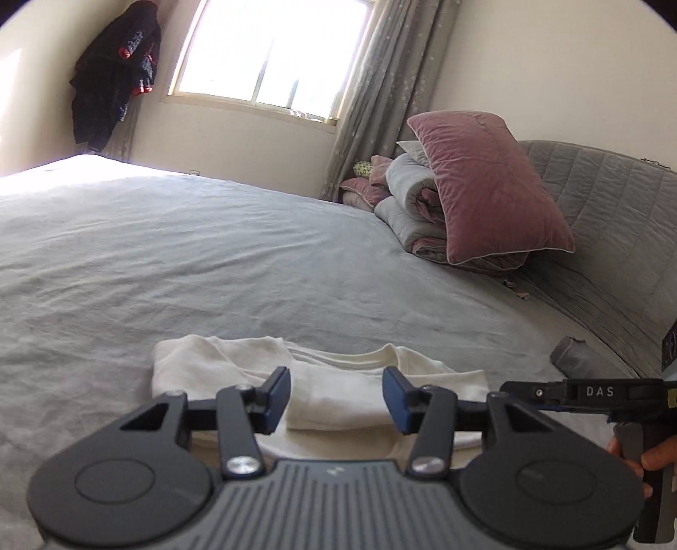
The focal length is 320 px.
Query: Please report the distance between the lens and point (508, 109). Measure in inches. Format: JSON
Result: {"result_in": 53.1}
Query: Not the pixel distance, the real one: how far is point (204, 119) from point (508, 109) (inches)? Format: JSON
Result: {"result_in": 80.9}
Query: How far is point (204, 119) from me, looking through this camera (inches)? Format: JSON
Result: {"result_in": 76.3}
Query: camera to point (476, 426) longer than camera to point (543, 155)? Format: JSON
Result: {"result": false}
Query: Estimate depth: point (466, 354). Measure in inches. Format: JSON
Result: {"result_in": 17.7}
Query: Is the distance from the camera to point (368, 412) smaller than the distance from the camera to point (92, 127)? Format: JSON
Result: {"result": true}
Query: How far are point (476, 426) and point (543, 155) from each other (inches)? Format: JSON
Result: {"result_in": 57.6}
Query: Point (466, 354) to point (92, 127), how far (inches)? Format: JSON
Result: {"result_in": 91.8}
